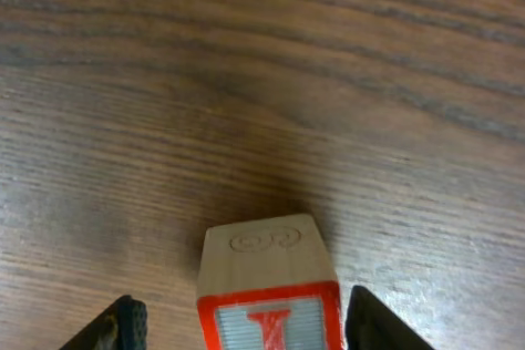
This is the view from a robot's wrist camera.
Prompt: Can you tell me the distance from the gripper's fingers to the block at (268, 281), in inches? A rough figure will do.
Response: 1

